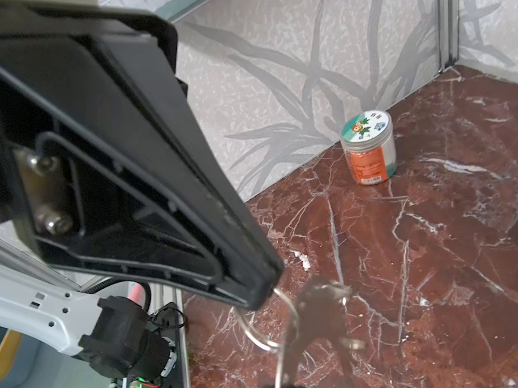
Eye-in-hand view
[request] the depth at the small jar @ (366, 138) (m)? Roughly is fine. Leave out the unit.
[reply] 0.46
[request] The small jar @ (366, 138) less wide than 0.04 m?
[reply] no
